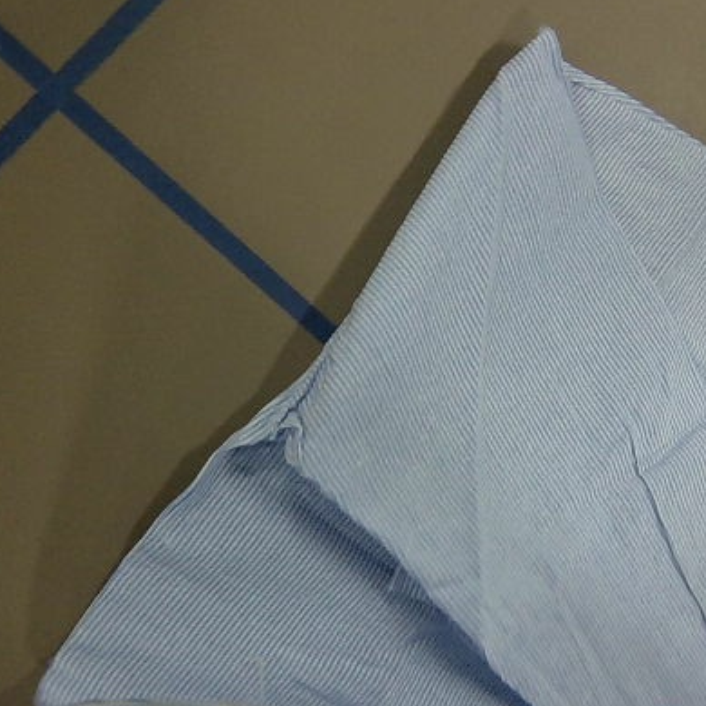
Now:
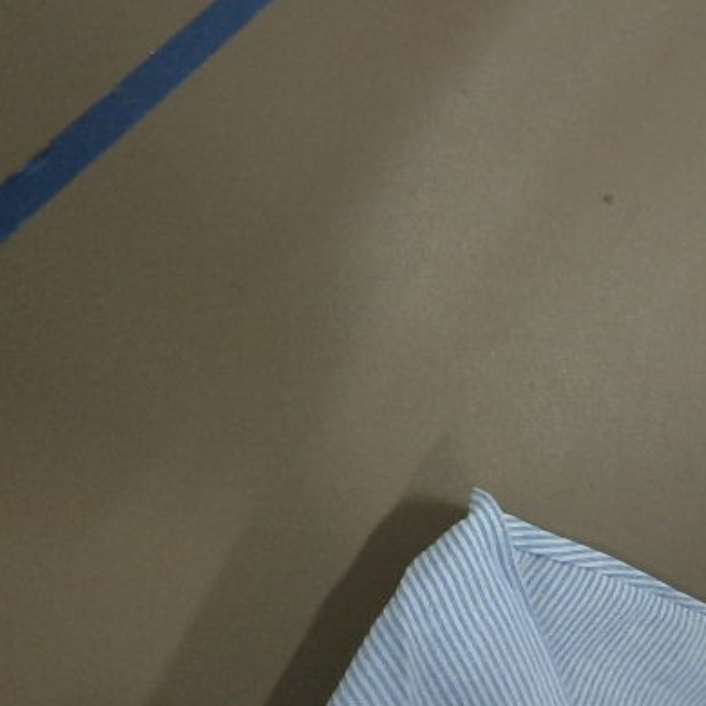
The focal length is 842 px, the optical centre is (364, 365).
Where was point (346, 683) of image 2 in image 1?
[470, 116]
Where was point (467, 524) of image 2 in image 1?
[536, 44]
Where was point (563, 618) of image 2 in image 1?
[588, 119]
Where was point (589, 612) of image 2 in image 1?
[603, 118]
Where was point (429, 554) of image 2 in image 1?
[511, 64]
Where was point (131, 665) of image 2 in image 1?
[360, 102]
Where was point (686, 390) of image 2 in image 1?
out of view
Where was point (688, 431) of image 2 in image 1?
[670, 22]
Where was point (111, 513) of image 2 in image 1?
[347, 23]
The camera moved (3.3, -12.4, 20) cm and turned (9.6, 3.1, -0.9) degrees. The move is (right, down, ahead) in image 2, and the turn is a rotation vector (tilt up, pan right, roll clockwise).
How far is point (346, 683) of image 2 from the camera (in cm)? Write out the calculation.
Match in image 1: (470, 116)
Lens distortion: small
With the camera's turn undone = (470, 116) rotated by (-9.6, -3.1, 0.9) degrees = (424, 266)
Disparity in y = 266 - 683 = -417 px
Pixels from centre = 266 - 365 = -99 px
Depth = (focal length * move down - pixels from centre * move ahead) / disparity = (842 * (-12.4) - (-99) * 20) / (-417) = (-10440.8 - (-1980)) / (-417) = -8460.8 / (-417) = 20.3 cm
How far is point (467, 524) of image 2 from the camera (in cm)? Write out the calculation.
Match in image 1: (536, 44)
Lens distortion: small
With the camera's turn undone = (536, 44) rotated by (-9.6, -3.1, 0.9) degrees = (486, 202)
Disparity in y = 202 - 524 = -322 px
Pixels from centre = 202 - 365 = -163 px
Depth = (focal length * move down - pixels from centre * move ahead) / disparity = (842 * (-12.4) - (-163) * 20) / (-322) = (-10440.8 - (-3260)) / (-322) = -7180.8 / (-322) = 22.3 cm
